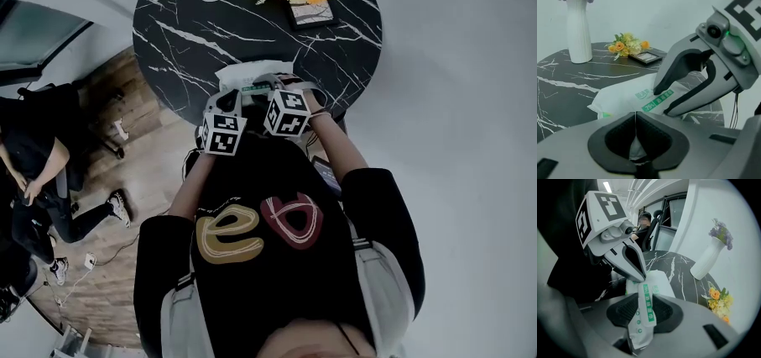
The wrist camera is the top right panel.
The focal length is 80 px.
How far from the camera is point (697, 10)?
33.3 centimetres

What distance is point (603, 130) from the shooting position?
0.066 m

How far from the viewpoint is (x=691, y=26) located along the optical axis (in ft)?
1.322

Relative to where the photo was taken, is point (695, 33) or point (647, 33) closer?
point (695, 33)

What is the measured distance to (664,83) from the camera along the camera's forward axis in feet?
0.427

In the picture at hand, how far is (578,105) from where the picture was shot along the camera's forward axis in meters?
0.138

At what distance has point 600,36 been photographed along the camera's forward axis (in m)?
0.492

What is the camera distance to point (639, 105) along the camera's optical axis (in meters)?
0.131

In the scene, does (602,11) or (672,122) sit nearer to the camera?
(672,122)

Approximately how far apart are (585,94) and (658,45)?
59.8 cm

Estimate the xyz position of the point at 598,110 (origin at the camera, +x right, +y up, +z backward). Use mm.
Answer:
(-72, -34, -109)

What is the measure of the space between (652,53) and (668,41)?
0.679 ft

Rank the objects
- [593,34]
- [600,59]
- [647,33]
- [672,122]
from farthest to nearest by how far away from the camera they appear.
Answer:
[647,33] > [593,34] > [600,59] > [672,122]

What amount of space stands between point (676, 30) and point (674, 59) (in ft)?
1.678

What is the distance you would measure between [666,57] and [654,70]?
0.634ft

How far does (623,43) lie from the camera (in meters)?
0.318

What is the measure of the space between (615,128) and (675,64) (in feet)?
0.364

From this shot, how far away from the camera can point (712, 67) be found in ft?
0.299

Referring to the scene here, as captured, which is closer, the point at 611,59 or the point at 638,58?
the point at 611,59

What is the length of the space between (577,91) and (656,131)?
0.197m

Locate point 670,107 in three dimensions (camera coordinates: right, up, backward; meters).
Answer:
(0.030, -0.024, -0.115)

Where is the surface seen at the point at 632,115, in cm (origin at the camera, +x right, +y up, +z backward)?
(-2.0, -3.3, -10.3)

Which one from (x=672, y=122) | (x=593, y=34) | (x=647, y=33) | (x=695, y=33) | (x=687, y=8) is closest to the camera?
(x=672, y=122)
